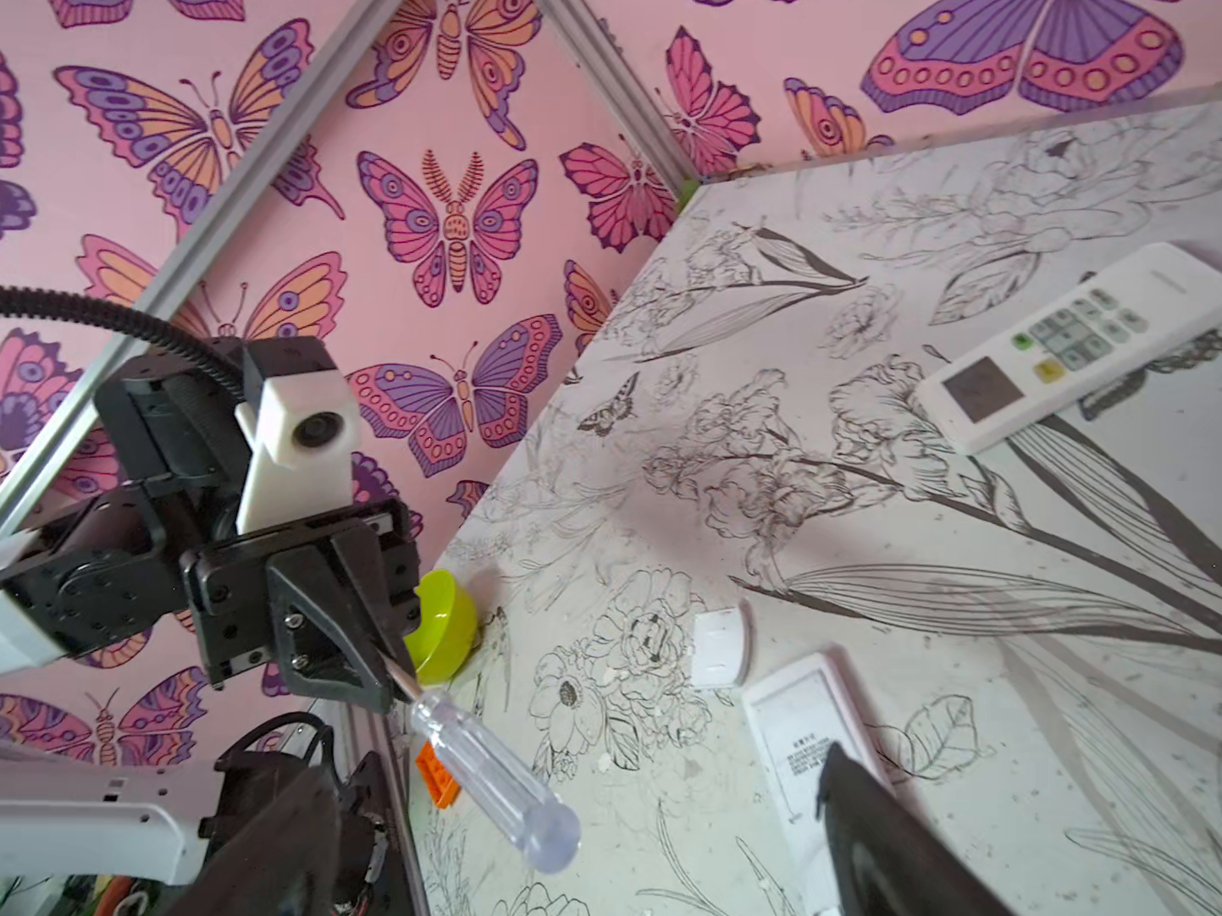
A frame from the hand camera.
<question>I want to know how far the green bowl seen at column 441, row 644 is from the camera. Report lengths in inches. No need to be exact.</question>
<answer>around 21 inches</answer>
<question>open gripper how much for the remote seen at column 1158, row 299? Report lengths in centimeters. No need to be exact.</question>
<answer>around 5 centimeters</answer>
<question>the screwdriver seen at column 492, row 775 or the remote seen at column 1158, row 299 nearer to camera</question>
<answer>the screwdriver</answer>
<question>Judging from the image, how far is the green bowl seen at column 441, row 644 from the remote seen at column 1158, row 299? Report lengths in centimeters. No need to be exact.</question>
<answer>around 53 centimeters</answer>
